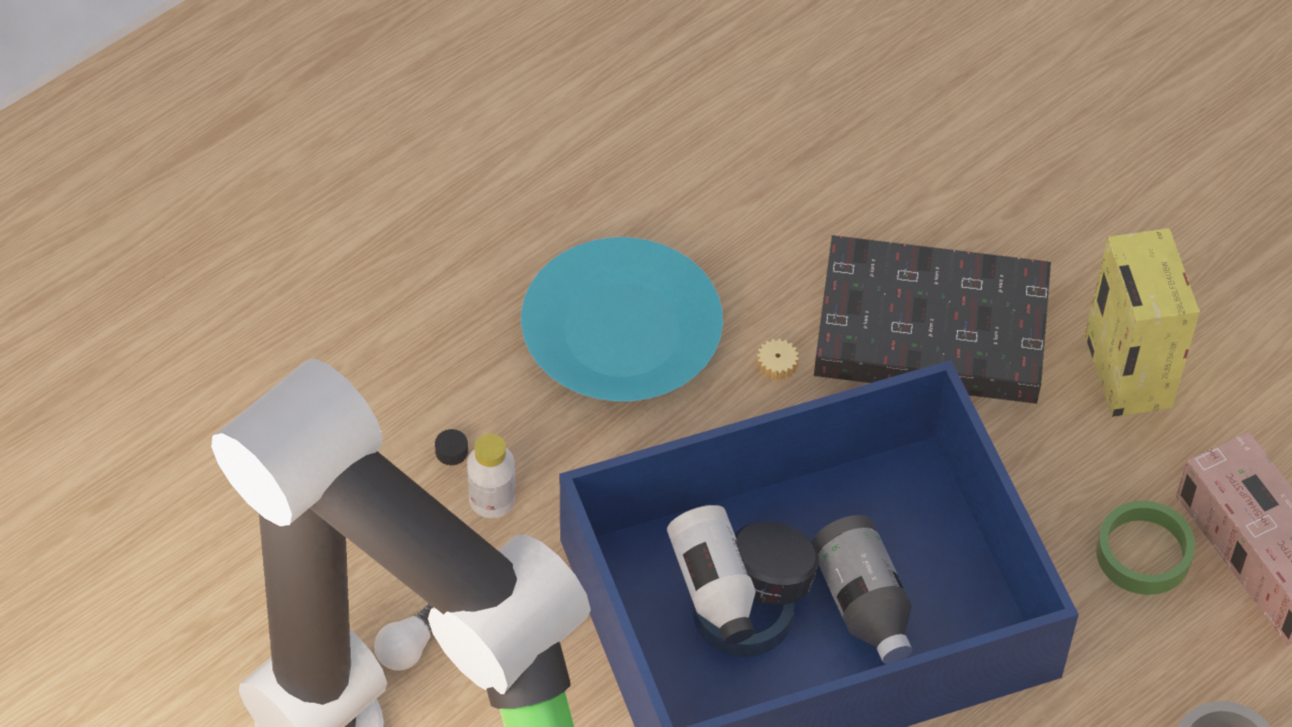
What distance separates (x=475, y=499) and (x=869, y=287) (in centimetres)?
46.8

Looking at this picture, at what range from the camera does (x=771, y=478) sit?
3.00 meters

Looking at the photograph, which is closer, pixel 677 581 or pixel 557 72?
pixel 677 581

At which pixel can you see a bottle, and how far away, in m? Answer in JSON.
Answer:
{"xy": [714, 570], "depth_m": 2.826}

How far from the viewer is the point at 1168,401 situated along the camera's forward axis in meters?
3.06

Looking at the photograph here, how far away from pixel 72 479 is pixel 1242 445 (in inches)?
45.05

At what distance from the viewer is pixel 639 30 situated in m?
3.35

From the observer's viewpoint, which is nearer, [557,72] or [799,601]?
[799,601]

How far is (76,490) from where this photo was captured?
9.828 feet

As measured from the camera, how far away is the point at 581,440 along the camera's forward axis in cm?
303.9

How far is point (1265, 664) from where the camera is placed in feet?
9.54

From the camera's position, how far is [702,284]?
3.12m

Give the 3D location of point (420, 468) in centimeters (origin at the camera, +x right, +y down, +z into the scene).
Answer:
(-22.3, 10.3, 301.7)

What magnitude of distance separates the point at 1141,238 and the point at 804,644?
51.8 centimetres

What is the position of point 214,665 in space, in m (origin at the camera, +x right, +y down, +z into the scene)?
(-0.408, 0.286, 2.887)

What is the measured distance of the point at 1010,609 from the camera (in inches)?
115.49

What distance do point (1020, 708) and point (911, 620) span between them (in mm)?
135
